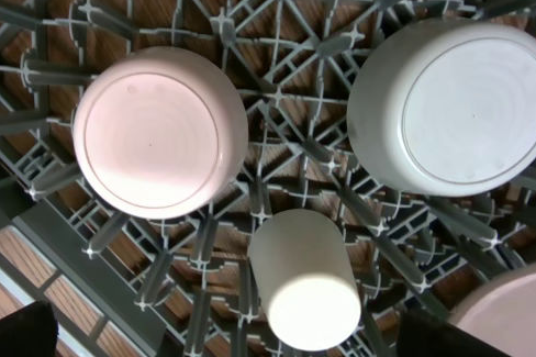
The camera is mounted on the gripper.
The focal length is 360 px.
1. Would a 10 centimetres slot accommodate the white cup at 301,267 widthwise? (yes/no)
yes
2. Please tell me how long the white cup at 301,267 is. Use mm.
close to 100 millimetres
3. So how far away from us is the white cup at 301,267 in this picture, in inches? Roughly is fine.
It's roughly 8 inches from the lens.
